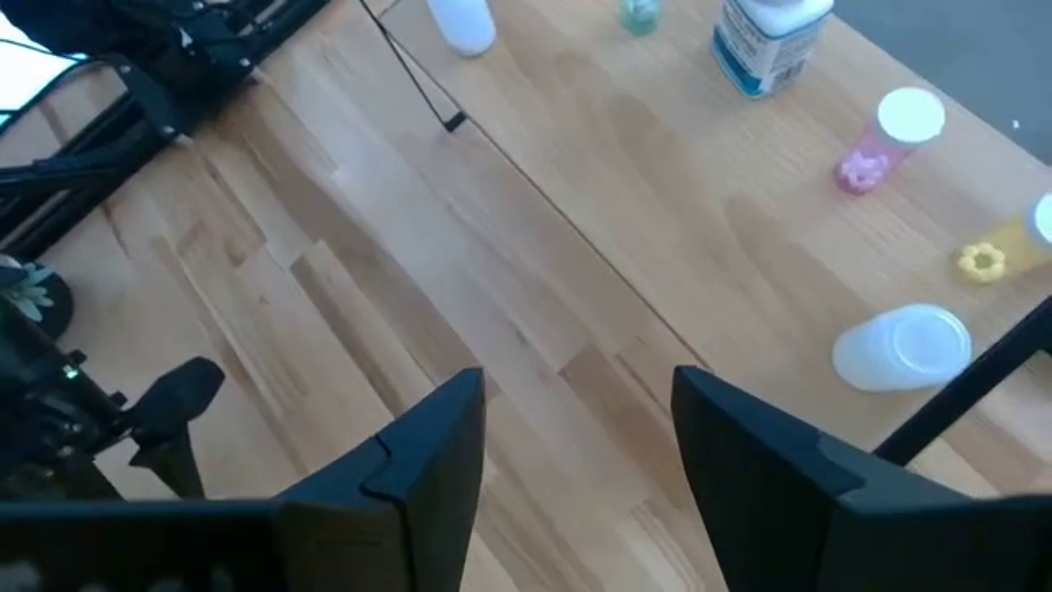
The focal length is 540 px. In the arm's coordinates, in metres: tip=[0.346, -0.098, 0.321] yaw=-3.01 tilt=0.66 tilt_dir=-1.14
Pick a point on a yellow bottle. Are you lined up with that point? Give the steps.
Yellow bottle: at (1010, 252)
Going straight down, the gripper lands at: (645, 430)
Gap right in the image ≈ 0.176 m
Gap up in the image ≈ 0.074 m
Image right, in the arm's axes = (cos(yaw), sin(yaw)) = (cos(-3.01), sin(-3.01)) = (-0.991, -0.131)
Image up, in the arm's axes = (-sin(yaw), cos(yaw)) = (0.131, -0.991)
Move = gap right · image right + gap up · image up = 0.176 · (-0.991, -0.131) + 0.074 · (0.131, -0.991) = (-0.165, -0.096) m
New position = tip + move = (0.346, -0.098) + (-0.165, -0.096) = (0.181, -0.194) m
Distance to move = √((-0.165)² + (-0.096)²) = 0.191 m
Lined up (within 0.02 m)? 0.191 ≥ 0.02, so no
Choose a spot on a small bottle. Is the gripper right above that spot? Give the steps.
Small bottle: at (908, 124)
Going straight down, the gripper lands at: (645, 430)
Gap right in the image ≈ 0.125 m
Gap up in the image ≈ 0.122 m
Image right, in the arm's axes = (cos(yaw), sin(yaw)) = (cos(-3.01), sin(-3.01)) = (-0.991, -0.131)
Image up, in the arm's axes = (-sin(yaw), cos(yaw)) = (0.131, -0.991)
Move = gap right · image right + gap up · image up = 0.125 · (-0.991, -0.131) + 0.122 · (0.131, -0.991) = (-0.108, -0.137) m
New position = tip + move = (0.346, -0.098) + (-0.108, -0.137) = (0.238, -0.235) m
Distance to move = √((-0.108)² + (-0.137)²) = 0.174 m
Lined up (within 0.02 m)? 0.174 ≥ 0.02, so no
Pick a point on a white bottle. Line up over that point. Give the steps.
White bottle: at (768, 30)
Going straight down, the gripper lands at: (645, 430)
Gap right in the image ≈ 0.075 m
Gap up in the image ≈ 0.182 m
Image right, in the arm's axes = (cos(yaw), sin(yaw)) = (cos(-3.01), sin(-3.01)) = (-0.991, -0.131)
Image up, in the arm's axes = (-sin(yaw), cos(yaw)) = (0.131, -0.991)
Move = gap right · image right + gap up · image up = 0.075 · (-0.991, -0.131) + 0.182 · (0.131, -0.991) = (-0.050, -0.190) m
New position = tip + move = (0.346, -0.098) + (-0.050, -0.190) = (0.296, -0.288) m
Distance to move = √((-0.050)² + (-0.190)²) = 0.196 m
Lined up already (within 0.02 m)? 0.196 ≥ 0.02, so no
